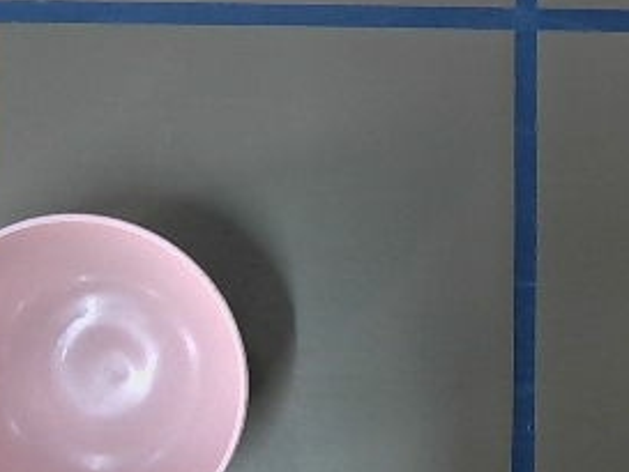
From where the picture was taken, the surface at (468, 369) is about 0.47 m away.
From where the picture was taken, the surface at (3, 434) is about 0.46 m away.
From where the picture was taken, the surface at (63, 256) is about 0.45 m away.
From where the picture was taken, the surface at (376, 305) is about 0.47 m away.
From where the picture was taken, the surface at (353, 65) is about 0.47 m away.
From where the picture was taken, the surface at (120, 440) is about 0.47 m away.
